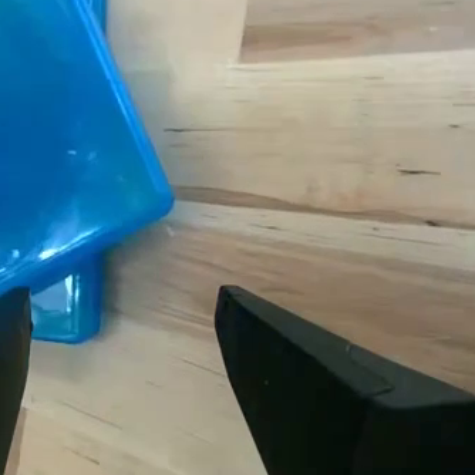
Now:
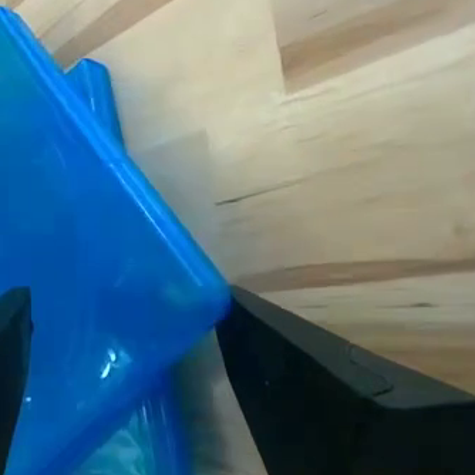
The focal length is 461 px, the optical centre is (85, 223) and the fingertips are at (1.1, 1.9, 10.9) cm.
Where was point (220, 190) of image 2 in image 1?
[170, 120]
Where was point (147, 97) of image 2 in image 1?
[134, 27]
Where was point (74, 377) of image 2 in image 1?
[35, 229]
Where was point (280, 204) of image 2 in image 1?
[209, 141]
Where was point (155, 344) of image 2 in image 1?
[106, 222]
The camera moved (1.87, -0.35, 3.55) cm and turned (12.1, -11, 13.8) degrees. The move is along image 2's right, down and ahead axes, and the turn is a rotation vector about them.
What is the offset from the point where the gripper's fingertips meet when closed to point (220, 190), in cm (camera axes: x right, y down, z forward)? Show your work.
Same point in image 1: (170, 120)
Lens distortion: small
With the camera's turn undone = (170, 120) rotated by (-12.1, 11, -13.8) degrees = (245, 187)
Shift in x = 245 - 220 = 25 px
Pixels from centre = 245 - 85 = 160 px
Depth = (focal length * move right - pixels from centre * move ahead) / shift = (461 * 1.87 - 160 * 3.55) / 25 = (862.07 - 568) / 25 = 294.07 / 25 = 11.8 cm
Right of the camera = (x - centre x) * depth / focal length = (220 - 85) * 11.8 / 461 = 3.5 cm
Down from the camera = (y - centre y) * depth / focal length = (190 - 223) * 11.8 / 461 = -0.8 cm
Offset = (right, down, depth) - fingertips = (3.5, -0.8, 11.8) - (1.1, 1.9, 10.9) = (2.4, -2.7, 0.9) cm
Between the fingers? no
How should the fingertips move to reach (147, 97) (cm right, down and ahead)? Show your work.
Same point in image 1: (134, 27)
Lens distortion: small
With the camera's turn undone = (134, 27) rotated by (-12.1, 11, -13.8) degrees = (184, 113)
Shift in x = 184 - 147 = 37 px
Pixels from centre = 184 - 85 = 99 px
Depth = (focal length * move right - pixels from centre * move ahead) / shift = (461 * 1.87 - 99 * 3.55) / 37 = (862.07 - 351.45) / 37 = 510.62 / 37 = 13.8 cm
Right of the camera = (x - centre x) * depth / focal length = (147 - 85) * 13.8 / 461 = 1.9 cm
Down from the camera = (y - centre y) * depth / focal length = (97 - 223) * 13.8 / 461 = -3.8 cm
Offset = (right, down, depth) - fingertips = (1.9, -3.8, 13.8) - (1.1, 1.9, 10.9) = (0.8, -5.7, 2.9) cm
Between the fingers? no
